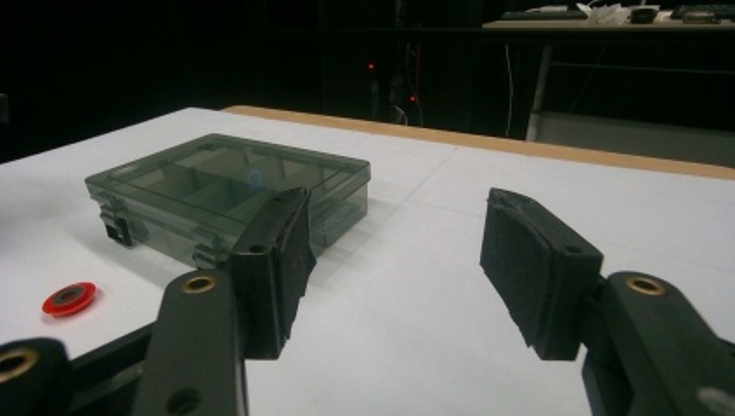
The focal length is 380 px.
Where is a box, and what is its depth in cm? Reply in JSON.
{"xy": [179, 200], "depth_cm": 26.1}
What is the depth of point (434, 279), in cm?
25.0
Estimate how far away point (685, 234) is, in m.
0.281
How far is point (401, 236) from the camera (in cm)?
29.6
